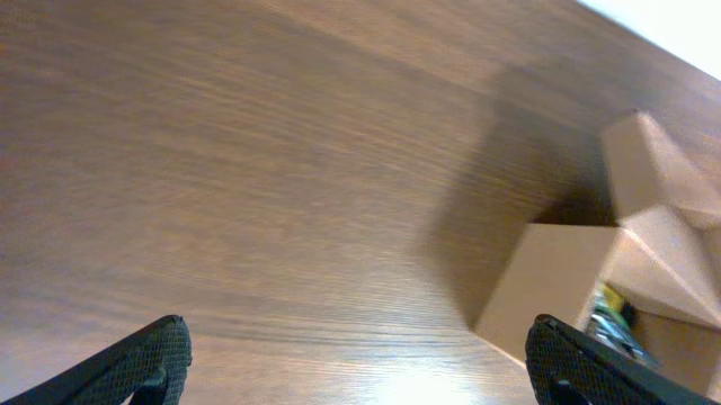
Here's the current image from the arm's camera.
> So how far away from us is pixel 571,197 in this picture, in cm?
41.8 cm
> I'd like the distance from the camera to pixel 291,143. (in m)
0.308 m
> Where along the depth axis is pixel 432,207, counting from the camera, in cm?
35.5 cm
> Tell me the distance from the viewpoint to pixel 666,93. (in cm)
48.0 cm
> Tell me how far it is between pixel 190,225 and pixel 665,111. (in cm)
58.5 cm
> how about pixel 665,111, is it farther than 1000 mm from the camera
no
